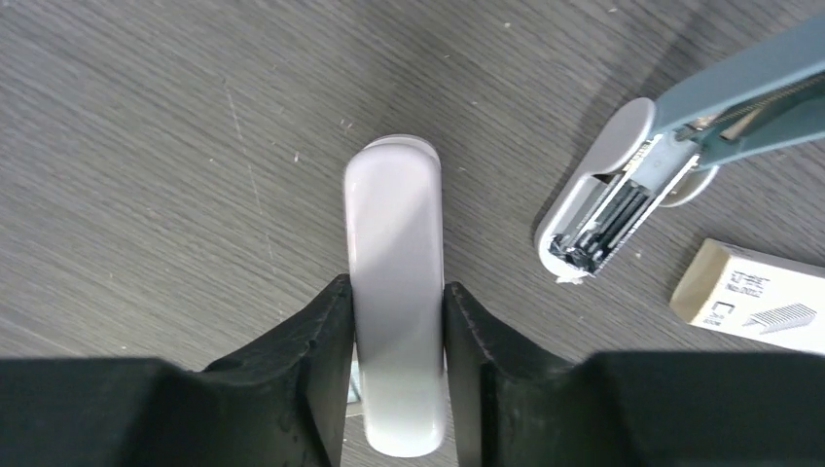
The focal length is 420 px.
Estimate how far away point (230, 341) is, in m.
0.191
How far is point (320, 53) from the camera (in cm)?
14.0
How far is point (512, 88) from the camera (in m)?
0.141
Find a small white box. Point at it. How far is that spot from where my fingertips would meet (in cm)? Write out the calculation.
Where the fingertips would meet: pixel (398, 289), depth ≈ 14.9 cm
Small white box: pixel (748, 294), depth ≈ 14.8 cm
Forward = object depth - fingertip depth = 14.8 - 14.9 = -0.1 cm
Right of the fingertips ≈ 12.4 cm
Down from the fingertips ≈ 0.2 cm
Distance = sqrt(forward^2 + right^2 + down^2) = sqrt((-0.1)^2 + 12.4^2 + 0.2^2) = 12.4 cm
